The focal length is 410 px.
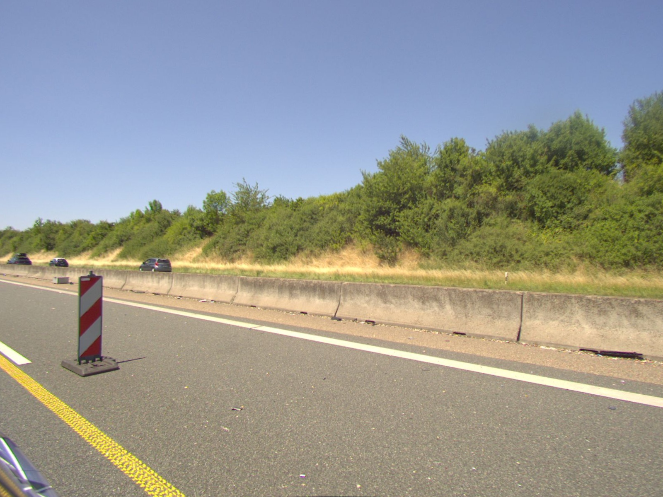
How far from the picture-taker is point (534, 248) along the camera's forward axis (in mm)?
26205

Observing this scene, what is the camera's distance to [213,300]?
12.6m

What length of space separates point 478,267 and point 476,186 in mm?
8120

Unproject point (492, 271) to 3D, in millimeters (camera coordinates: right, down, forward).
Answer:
(10431, 1463, 26731)

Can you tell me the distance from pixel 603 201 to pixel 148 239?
63.6 meters

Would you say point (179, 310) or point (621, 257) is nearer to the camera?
point (179, 310)

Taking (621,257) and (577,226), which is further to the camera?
(577,226)

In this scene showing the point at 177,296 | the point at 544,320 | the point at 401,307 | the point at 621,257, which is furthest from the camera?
the point at 621,257

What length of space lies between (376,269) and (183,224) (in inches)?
1638

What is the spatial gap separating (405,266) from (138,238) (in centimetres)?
5746

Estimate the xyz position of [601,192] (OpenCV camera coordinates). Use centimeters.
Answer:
(1828, -371, 2773)

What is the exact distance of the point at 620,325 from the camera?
5847 millimetres

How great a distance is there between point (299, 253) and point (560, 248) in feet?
79.5

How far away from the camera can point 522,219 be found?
30.9 metres

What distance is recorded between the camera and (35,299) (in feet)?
46.0

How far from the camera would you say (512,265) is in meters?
25.8

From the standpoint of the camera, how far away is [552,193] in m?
28.7

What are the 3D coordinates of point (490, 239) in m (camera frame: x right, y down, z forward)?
(11.24, -0.64, 28.98)

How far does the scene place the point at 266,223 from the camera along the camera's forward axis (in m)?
49.0

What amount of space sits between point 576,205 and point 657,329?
25.7 metres

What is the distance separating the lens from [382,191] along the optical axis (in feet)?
122

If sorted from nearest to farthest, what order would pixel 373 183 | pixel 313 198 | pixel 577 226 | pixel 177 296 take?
pixel 177 296 < pixel 577 226 < pixel 373 183 < pixel 313 198

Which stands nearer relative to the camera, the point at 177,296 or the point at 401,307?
the point at 401,307
